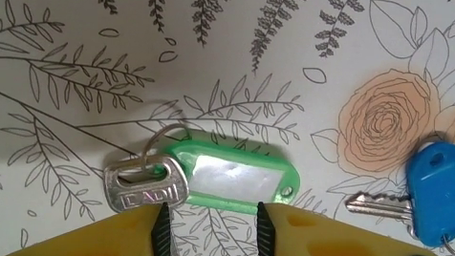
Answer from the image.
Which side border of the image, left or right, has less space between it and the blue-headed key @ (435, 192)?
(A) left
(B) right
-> B
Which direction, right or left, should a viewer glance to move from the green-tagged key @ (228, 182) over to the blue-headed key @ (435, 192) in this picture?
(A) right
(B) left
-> A
